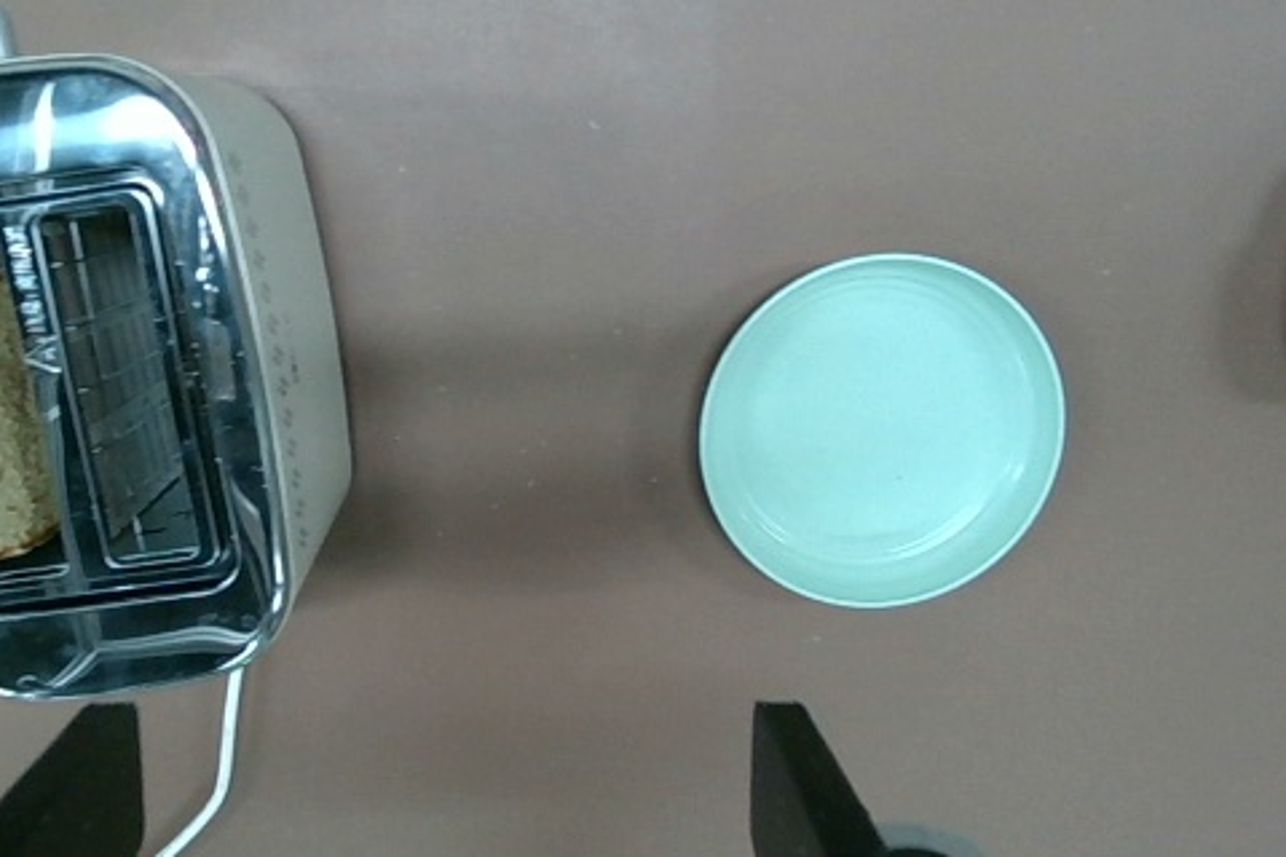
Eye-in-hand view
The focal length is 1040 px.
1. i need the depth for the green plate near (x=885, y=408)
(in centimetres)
57.5cm.
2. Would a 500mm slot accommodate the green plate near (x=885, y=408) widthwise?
Yes.
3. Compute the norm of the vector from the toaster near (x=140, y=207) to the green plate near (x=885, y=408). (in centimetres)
40.4cm.
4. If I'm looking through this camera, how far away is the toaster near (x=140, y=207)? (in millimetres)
380mm.
